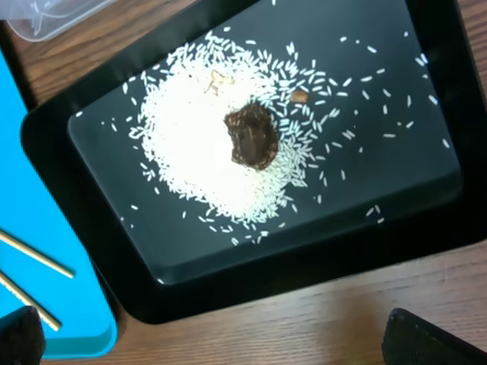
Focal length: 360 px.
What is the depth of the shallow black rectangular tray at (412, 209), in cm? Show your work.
Real span ≈ 27.9 cm
Opposite edges: (54, 195), (480, 84)
Span in pixels = √((480 − 54)² + (195 − 84)²) = 440 px
Depth = focal length × real span ÷ span in pixels = 360 × 27.9 ÷ 440 = 22.8 cm
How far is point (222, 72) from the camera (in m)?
0.239
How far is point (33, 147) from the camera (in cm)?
26.3
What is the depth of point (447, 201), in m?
0.234
